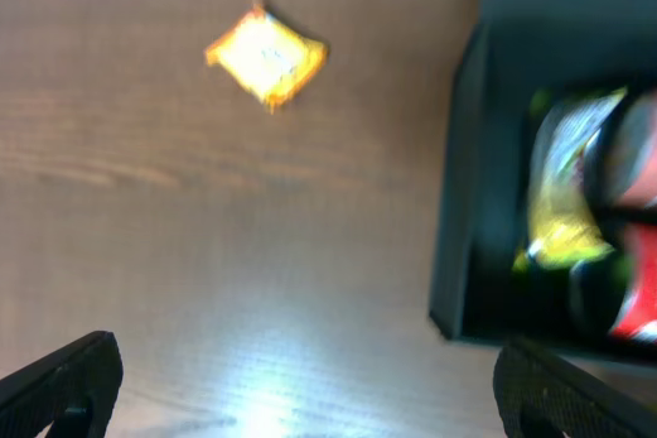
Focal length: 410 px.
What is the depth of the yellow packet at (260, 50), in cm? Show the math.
Physical span ≈ 6.8 cm
Endpoints: (232, 29), (304, 83)
Span in the image = sqrt((304 - 232)^2 + (83 - 29)^2) = 90 px
Distance = focal length * physical span / span in the image = 410 * 6.8 / 90 = 31.0 cm
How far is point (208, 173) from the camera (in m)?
0.34
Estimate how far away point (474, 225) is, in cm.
29.3
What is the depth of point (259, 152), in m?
0.33
